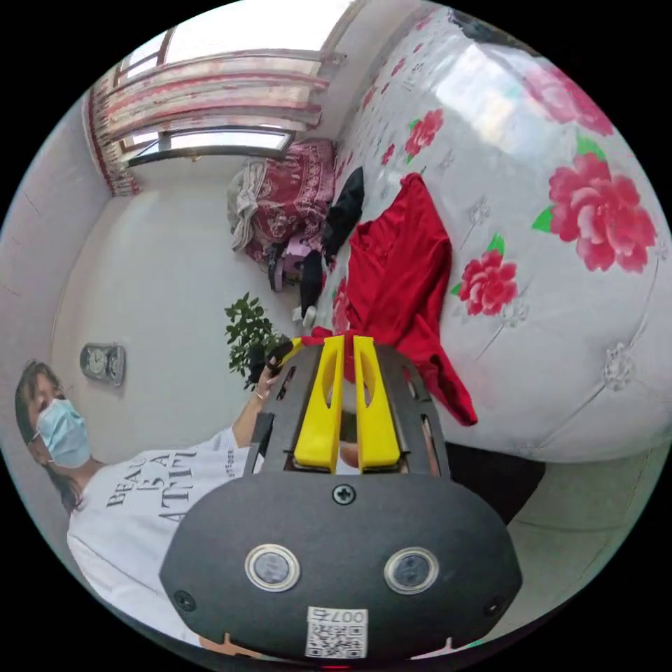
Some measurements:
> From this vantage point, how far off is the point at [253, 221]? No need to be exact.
Roughly 1082 mm.
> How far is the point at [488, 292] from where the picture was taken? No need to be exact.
Around 175 mm.
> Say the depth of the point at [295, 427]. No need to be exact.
Close to 68 mm.
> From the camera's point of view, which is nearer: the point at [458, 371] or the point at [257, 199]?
That's the point at [458, 371].
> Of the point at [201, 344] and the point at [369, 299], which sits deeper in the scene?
I'd go with the point at [201, 344].
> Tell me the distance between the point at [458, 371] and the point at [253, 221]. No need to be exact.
~1393 mm
